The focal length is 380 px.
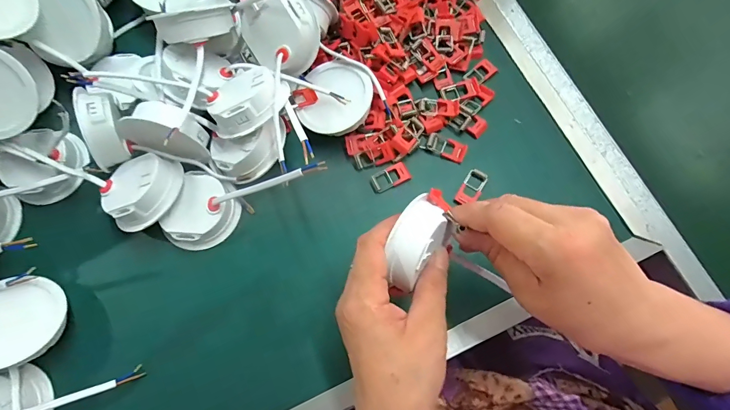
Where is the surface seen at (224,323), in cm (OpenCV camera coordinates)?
(-11.7, 9.9, 31.3)

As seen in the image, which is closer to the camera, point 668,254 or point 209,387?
point 209,387

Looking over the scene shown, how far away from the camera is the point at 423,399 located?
0.212m

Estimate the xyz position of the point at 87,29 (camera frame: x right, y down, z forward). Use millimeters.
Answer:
(-248, -157, 337)

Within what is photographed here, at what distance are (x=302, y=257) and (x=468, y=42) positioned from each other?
26.8cm

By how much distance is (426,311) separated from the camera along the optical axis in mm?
231

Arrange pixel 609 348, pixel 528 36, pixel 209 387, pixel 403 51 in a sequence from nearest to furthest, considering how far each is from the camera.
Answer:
pixel 609 348
pixel 209 387
pixel 403 51
pixel 528 36

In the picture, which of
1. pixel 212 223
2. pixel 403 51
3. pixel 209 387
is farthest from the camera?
pixel 403 51

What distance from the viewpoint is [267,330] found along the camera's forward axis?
306mm

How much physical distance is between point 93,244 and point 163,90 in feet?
0.509

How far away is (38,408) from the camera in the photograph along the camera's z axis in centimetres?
29.0

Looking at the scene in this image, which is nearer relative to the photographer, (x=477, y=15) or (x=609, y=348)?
(x=609, y=348)

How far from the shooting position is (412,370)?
21.2cm

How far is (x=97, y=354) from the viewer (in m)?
0.307

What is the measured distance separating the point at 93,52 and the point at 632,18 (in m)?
0.709

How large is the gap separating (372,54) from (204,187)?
0.195 m

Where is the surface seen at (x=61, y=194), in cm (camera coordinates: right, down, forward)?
(-27.6, -1.0, 34.3)

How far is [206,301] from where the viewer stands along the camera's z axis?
0.321 m

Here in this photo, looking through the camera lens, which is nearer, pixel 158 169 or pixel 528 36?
pixel 158 169

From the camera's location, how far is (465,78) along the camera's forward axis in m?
0.370

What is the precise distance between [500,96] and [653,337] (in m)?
0.246

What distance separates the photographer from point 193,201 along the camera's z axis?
12.90 inches

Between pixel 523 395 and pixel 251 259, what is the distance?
0.847 feet
